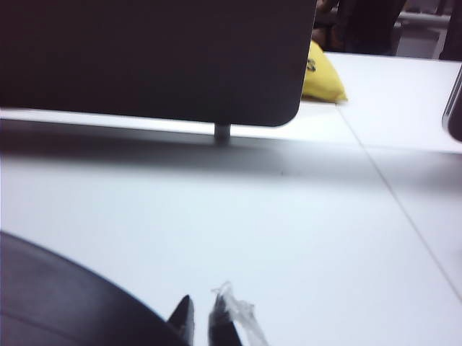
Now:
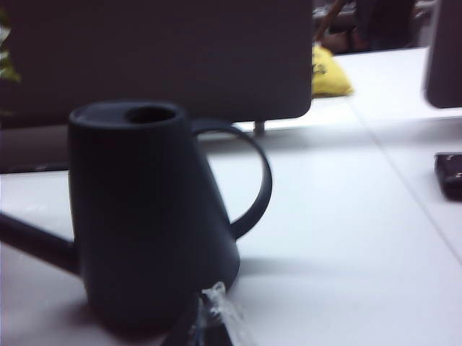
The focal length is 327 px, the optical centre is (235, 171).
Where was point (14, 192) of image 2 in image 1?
out of view
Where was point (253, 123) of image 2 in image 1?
[212, 125]
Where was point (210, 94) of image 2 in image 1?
[157, 76]
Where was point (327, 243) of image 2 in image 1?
out of view
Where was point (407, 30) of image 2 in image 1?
[389, 38]
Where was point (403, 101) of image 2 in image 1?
[405, 120]
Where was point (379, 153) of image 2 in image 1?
[387, 199]
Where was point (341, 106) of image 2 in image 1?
[330, 116]
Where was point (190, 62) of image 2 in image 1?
[131, 23]
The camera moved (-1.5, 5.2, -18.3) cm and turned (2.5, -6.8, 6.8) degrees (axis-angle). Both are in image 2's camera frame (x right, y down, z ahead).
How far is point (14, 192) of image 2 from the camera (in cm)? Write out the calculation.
Same point in image 1: out of view, so can't triangulate
Depth: about 53.4 cm
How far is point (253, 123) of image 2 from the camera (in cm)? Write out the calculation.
Same point in image 1: (212, 125)
Lens distortion: small
With the camera's turn undone = (212, 125) rotated by (-2.5, 6.8, -6.8) degrees = (246, 140)
Disparity in y = 140 - 123 = 17 px
Pixels from centre = 140 - 171 = -31 px
Depth = (focal length * move down - pixels from centre * move ahead) / disparity = (327 * 5.2 - (-31) * (-18.3)) / 17 = (1700.4 - 567.3) / 17 = 1133.1 / 17 = 66.7 cm
